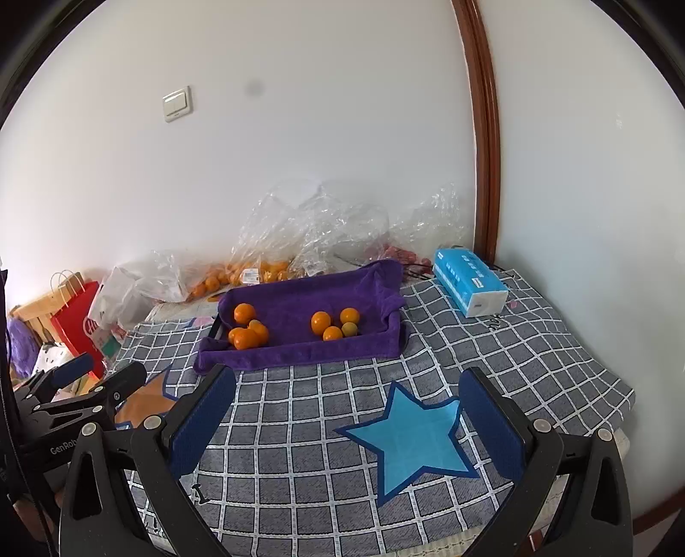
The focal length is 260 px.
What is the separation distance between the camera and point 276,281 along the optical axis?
1.823 ft

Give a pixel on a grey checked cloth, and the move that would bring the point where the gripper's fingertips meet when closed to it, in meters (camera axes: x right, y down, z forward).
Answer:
[492,355], offset (0.218, 0.060, 0.221)

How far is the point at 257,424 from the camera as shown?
0.994 feet

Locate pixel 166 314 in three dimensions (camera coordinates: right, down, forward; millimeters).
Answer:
(-462, 56, 557)

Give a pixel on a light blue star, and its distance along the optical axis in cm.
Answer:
(417,446), 25.9 cm

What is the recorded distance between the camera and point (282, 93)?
0.487 meters

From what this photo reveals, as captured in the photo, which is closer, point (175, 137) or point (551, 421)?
point (551, 421)

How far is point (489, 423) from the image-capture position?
79 mm

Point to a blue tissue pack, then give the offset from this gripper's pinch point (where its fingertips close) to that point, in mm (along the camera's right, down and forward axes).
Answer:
(469, 284), offset (205, -49, 287)

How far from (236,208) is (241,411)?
51.0 cm

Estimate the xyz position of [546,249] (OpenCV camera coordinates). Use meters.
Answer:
(0.446, -0.097, 0.465)

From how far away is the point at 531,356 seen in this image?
1.072ft

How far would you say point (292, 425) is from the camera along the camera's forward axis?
303mm

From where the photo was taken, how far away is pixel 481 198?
2.080 feet

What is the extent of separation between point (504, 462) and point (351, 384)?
301 millimetres

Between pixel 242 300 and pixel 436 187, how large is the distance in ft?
1.850

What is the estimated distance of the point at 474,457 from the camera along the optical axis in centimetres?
23.1

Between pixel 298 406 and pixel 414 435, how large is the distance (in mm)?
158

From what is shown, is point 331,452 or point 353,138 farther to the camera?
point 353,138

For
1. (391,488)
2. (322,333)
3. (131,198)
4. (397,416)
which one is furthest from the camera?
(131,198)
